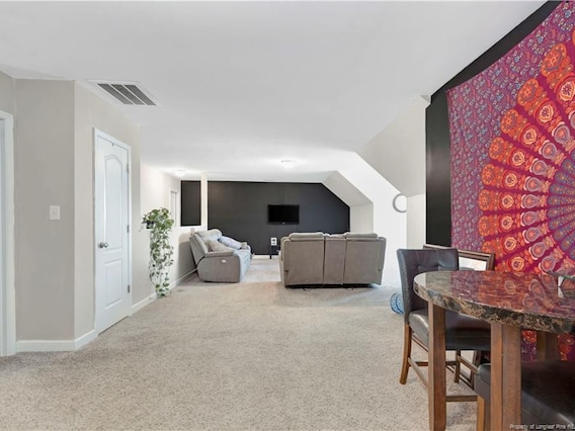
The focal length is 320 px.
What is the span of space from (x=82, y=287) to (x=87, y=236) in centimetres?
46

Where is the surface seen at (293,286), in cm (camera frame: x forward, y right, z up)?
(539, 10, -120)

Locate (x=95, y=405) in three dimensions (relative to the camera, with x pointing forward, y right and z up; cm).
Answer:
(195, -114, -113)

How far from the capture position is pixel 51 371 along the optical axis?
2.38 m

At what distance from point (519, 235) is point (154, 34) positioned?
2546 millimetres

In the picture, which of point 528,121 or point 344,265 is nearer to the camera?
point 528,121

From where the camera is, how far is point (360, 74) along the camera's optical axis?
2592 millimetres

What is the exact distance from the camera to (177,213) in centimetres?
865

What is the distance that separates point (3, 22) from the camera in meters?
1.96

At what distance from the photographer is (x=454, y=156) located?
2.53 m

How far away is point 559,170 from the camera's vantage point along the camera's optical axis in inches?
62.5

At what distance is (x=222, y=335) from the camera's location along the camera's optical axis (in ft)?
10.3

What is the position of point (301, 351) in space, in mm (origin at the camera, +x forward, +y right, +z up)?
(2723, 118, -1154)

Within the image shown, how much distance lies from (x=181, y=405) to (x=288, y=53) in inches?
94.1

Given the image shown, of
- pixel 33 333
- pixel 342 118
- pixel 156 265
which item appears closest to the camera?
pixel 33 333

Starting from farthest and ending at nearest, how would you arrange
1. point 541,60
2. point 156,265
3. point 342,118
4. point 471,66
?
point 156,265
point 342,118
point 471,66
point 541,60

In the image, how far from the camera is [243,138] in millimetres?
4558

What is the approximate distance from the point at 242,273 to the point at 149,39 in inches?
178

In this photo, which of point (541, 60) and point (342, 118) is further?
point (342, 118)

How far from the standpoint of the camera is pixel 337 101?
3.20 m

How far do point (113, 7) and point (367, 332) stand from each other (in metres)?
3.23

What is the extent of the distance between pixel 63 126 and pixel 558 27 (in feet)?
11.5

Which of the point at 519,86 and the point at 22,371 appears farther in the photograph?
the point at 22,371
